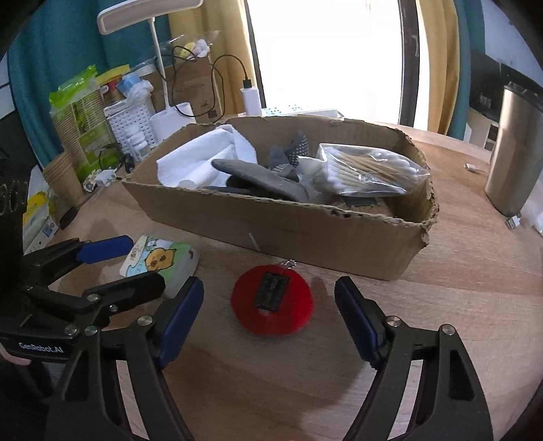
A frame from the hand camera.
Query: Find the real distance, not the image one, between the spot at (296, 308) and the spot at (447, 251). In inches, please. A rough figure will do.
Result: About 6 in, straight-line.
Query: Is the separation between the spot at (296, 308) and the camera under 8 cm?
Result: no
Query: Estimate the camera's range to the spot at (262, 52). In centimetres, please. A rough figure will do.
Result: About 85 cm.
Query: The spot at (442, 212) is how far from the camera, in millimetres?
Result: It's 163 mm away.
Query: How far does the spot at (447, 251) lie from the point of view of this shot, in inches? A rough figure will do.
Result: It's 5 in away.
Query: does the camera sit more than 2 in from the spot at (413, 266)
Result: yes
